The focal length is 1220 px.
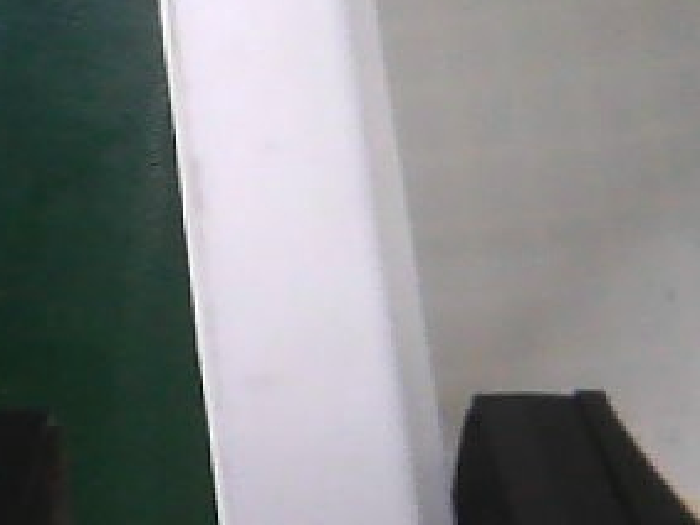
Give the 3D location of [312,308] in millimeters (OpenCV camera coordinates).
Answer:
(-3, 4, 102)

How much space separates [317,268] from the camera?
103 millimetres

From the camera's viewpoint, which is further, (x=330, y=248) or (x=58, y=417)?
(x=58, y=417)

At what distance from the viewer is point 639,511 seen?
96mm

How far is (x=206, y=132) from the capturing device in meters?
0.104

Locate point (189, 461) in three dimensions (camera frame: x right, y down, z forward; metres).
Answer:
(-0.042, 0.052, 0.319)

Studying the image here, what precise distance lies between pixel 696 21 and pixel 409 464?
0.261 m

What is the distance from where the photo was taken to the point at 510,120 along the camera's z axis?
0.322 metres

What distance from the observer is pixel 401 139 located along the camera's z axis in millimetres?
316

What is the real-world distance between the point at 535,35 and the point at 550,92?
0.016 meters

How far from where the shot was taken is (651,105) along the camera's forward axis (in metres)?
0.328

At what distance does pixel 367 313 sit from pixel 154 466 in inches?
8.90

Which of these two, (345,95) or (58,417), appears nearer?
(345,95)

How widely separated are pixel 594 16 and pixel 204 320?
0.828ft

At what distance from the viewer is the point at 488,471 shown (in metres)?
0.102

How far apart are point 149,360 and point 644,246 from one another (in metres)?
0.132

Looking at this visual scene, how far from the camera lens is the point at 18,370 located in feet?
1.034

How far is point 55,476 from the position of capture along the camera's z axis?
0.351 feet

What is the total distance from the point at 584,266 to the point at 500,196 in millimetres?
27

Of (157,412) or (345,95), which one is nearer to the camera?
(345,95)

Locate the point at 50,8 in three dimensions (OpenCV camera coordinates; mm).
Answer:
(-83, -70, 328)
